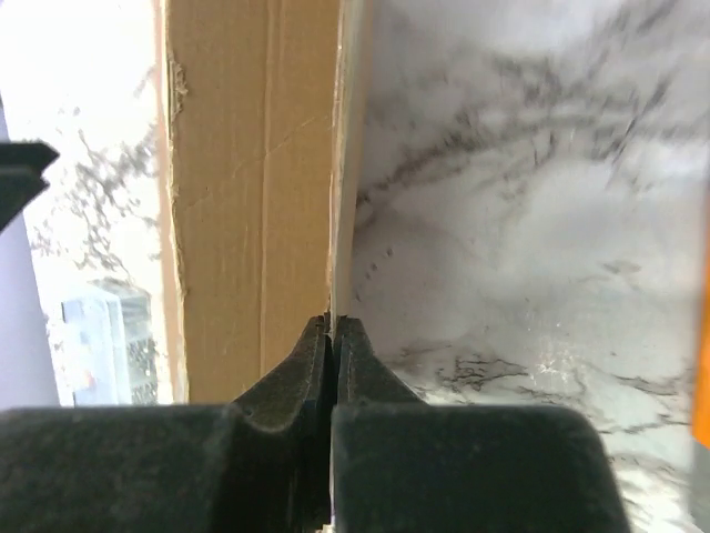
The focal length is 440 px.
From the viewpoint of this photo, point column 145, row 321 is 0.47 metres away.
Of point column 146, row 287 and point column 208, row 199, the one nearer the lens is point column 208, row 199.
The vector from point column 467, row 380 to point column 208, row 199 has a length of 0.16 metres.
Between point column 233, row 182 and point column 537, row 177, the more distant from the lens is point column 537, row 177.
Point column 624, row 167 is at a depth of 0.18 metres.
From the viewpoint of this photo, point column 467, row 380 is 0.24 metres away.
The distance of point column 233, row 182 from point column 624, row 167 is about 0.16 metres.
